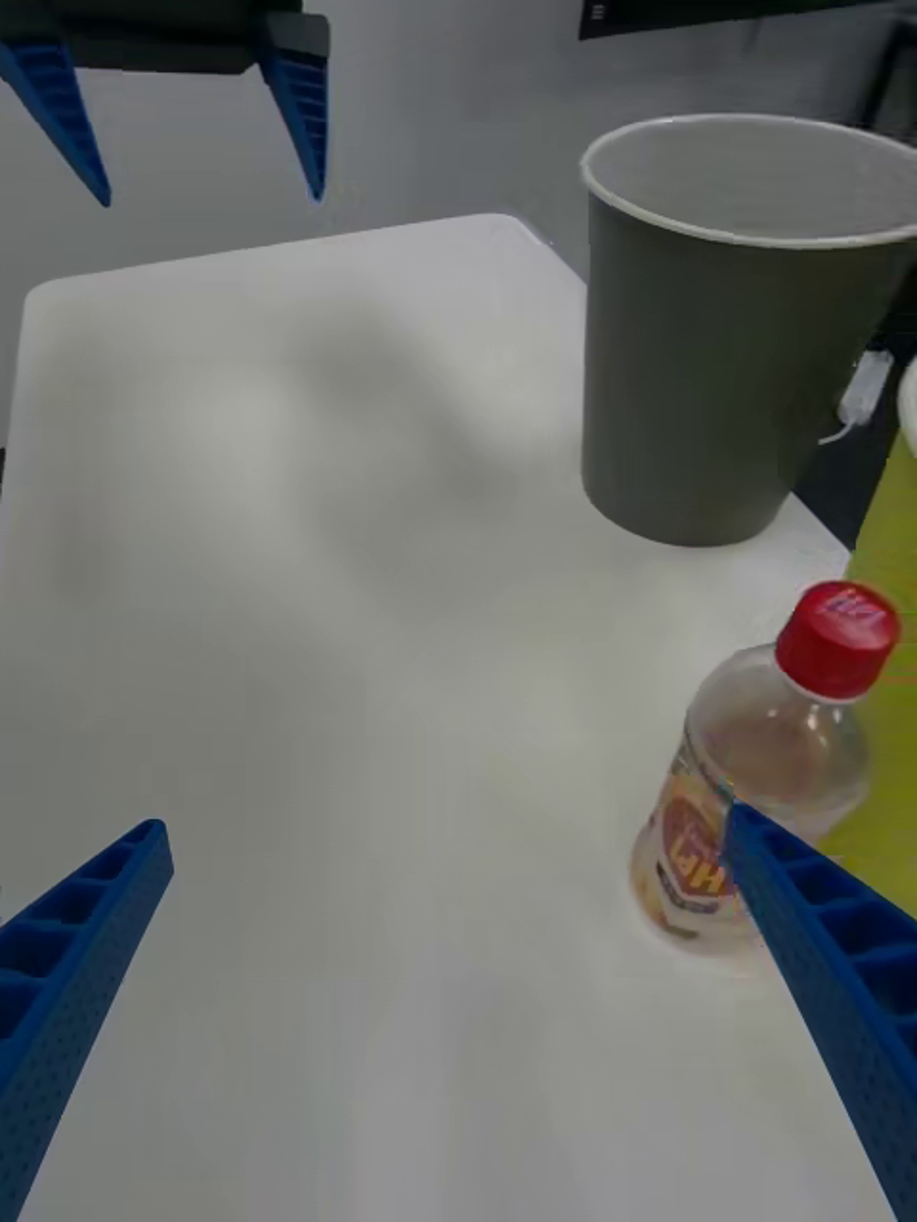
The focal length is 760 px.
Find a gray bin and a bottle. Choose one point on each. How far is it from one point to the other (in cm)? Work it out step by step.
Gray bin: at (736, 325), depth ~ 41.2 cm
Bottle: at (765, 785), depth ~ 25.6 cm
Gap across the image ~ 22.5 cm
Depth gap = 41.2 - 25.6 = 15.6 cm
Distance = sqrt(gap across the image**2 + depth gap**2) = sqrt(22.5**2 + 15.6**2) = 27.4 cm
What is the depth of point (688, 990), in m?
0.354
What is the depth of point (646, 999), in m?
0.352
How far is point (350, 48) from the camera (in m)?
1.483
